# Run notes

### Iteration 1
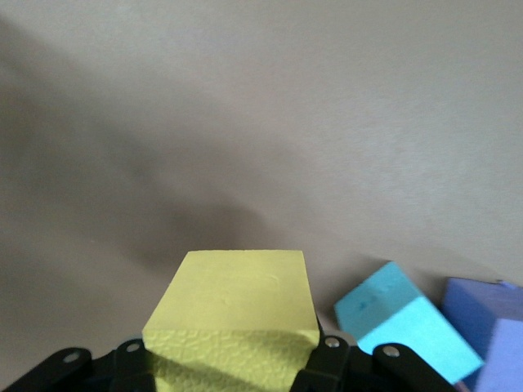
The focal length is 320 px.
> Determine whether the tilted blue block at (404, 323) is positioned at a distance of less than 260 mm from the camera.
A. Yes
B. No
A

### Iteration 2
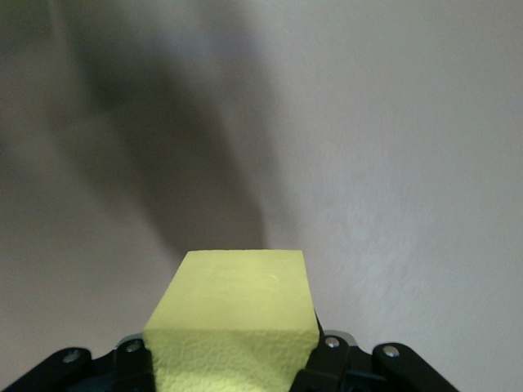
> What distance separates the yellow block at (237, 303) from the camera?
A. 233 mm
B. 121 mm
B
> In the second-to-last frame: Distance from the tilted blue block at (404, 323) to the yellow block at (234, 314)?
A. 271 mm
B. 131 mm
B
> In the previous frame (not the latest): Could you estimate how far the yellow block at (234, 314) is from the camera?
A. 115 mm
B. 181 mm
A

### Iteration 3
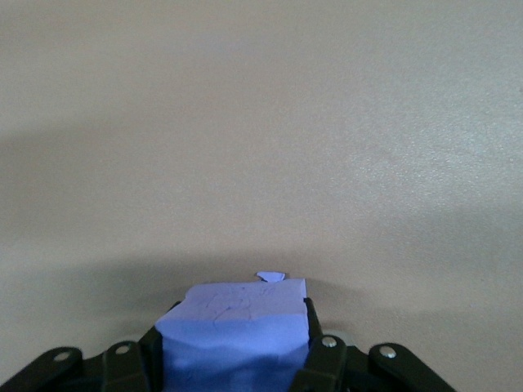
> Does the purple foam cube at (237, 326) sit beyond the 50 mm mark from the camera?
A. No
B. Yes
B
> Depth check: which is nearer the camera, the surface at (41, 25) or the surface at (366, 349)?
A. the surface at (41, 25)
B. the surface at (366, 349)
B
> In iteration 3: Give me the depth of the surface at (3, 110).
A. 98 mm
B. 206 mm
B
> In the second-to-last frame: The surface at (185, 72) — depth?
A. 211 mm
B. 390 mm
A
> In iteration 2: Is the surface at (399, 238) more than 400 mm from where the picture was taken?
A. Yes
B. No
B
